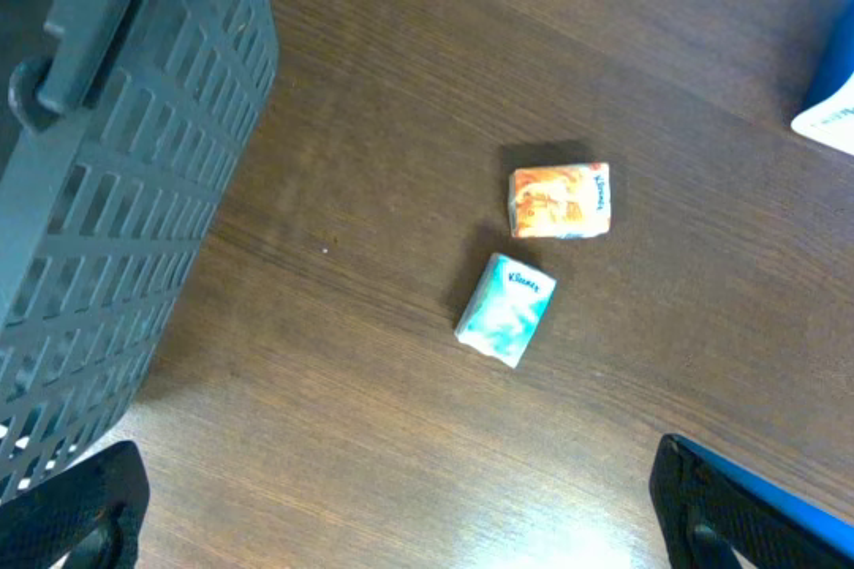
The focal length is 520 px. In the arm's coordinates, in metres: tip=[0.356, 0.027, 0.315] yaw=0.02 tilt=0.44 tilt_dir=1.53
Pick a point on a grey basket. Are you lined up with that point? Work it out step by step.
Grey basket: pixel (41, 286)
Going straight down, the gripper lands at: (389, 322)
Offset right in the picture: about -0.134 m
Offset up in the picture: about 0.031 m
Picture right, in the arm's axes = (cos(yaw), sin(yaw)) = (cos(0.02), sin(0.02)) = (1.000, 0.020)
Picture up, in the arm's axes = (-sin(yaw), cos(yaw)) = (-0.020, 1.000)
Move = offset right * picture right + offset up * picture up = -0.134 * (1.000, 0.020) + 0.031 * (-0.020, 1.000) = (-0.135, 0.028) m
Target = tip + move = (0.356, 0.027) + (-0.135, 0.028) = (0.221, 0.055) m
Distance to move = sqrt((-0.135)^2 + 0.028^2) = 0.138 m
Lined up (within 0.02 m)? 0.138 >= 0.02, so no
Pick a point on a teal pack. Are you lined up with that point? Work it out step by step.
Teal pack: pixel (508, 305)
Going straight down, the gripper lands at: (389, 322)
Offset right in the picture: about 0.089 m
Offset up in the picture: about 0.016 m
Picture right, in the arm's axes = (cos(yaw), sin(yaw)) = (cos(0.02), sin(0.02)) = (1.000, 0.020)
Picture up, in the arm's axes = (-sin(yaw), cos(yaw)) = (-0.020, 1.000)
Move = offset right * picture right + offset up * picture up = 0.089 * (1.000, 0.020) + 0.016 * (-0.020, 1.000) = (0.089, 0.018) m
Target = tip + move = (0.356, 0.027) + (0.089, 0.018) = (0.445, 0.045) m
Distance to move = sqrt(0.089^2 + 0.018^2) = 0.091 m
Lined up (within 0.02 m)? 0.091 >= 0.02, so no
